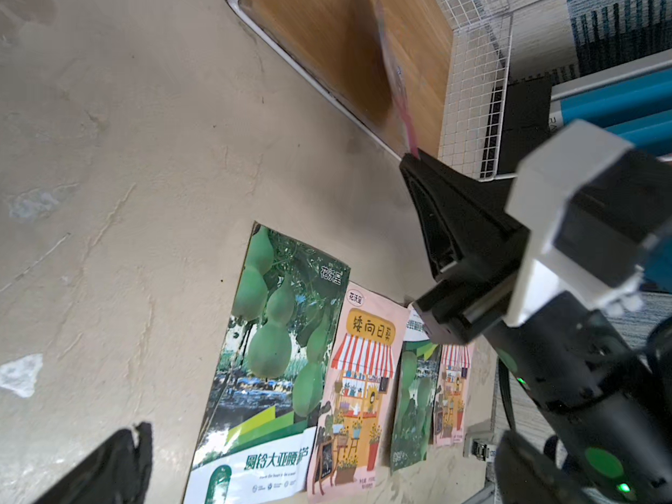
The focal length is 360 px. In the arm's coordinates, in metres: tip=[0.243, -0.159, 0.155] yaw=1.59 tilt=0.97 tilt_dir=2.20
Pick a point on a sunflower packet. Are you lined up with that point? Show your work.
Sunflower packet: at (359, 388)
Where the gripper would land, going straight down: (111, 353)
Error right in the image ≈ 0.218 m
Error up in the image ≈ -0.075 m
Image right, in the arm's axes = (cos(yaw), sin(yaw)) = (cos(1.59), sin(1.59)) = (-0.019, 1.000)
Image up, in the arm's axes = (-sin(yaw), cos(yaw)) = (-1.000, -0.019)
Move = error right * image right + error up * image up = 0.218 * (-0.019, 1.000) + (-0.075) * (-1.000, -0.019) = (0.071, 0.219) m
Goal = tip + move = (0.243, -0.159) + (0.071, 0.219) = (0.314, 0.060) m
Length of the move = sqrt(0.071^2 + 0.219^2) = 0.230 m
Lined up (within 0.02 m)? 0.230 >= 0.02, so no
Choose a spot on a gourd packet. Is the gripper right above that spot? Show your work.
Gourd packet: at (267, 372)
Where the gripper would land, going straight down: (111, 353)
Error right in the image ≈ 0.103 m
Error up in the image ≈ -0.034 m
Image right, in the arm's axes = (cos(yaw), sin(yaw)) = (cos(1.59), sin(1.59)) = (-0.019, 1.000)
Image up, in the arm's axes = (-sin(yaw), cos(yaw)) = (-1.000, -0.019)
Move = error right * image right + error up * image up = 0.103 * (-0.019, 1.000) + (-0.034) * (-1.000, -0.019) = (0.032, 0.104) m
Goal = tip + move = (0.243, -0.159) + (0.032, 0.104) = (0.275, -0.055) m
Length of the move = sqrt(0.032^2 + 0.104^2) = 0.109 m
Lined up (within 0.02 m)? 0.109 >= 0.02, so no
